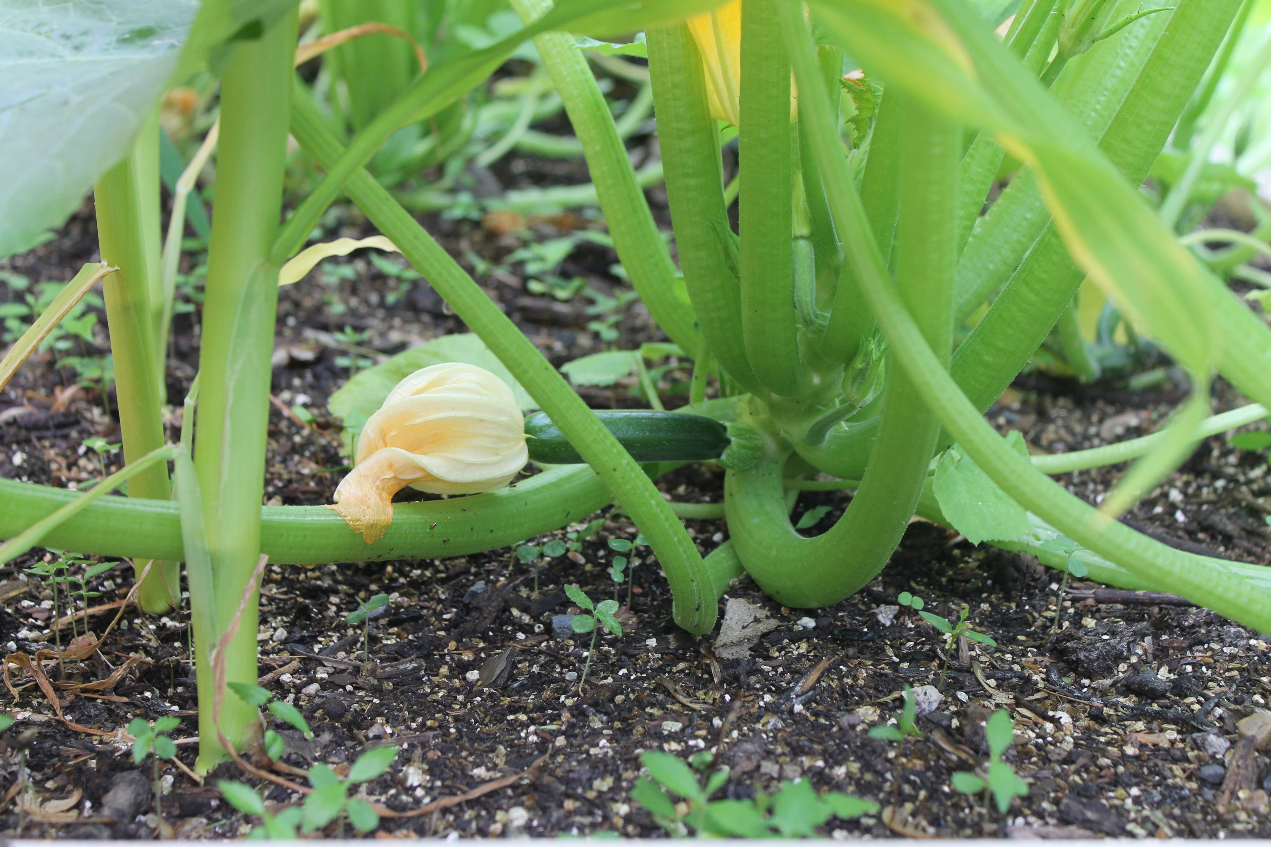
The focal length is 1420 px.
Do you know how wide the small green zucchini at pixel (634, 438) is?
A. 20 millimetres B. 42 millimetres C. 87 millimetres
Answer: A
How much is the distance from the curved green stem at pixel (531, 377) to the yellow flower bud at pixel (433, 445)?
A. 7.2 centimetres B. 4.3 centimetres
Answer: A
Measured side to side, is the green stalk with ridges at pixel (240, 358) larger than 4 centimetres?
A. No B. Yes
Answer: A
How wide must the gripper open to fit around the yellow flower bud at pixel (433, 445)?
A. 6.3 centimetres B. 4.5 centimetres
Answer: B
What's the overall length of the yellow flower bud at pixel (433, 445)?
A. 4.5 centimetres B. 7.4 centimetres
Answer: B
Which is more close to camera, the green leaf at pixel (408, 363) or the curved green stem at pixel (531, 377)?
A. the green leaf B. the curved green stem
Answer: B
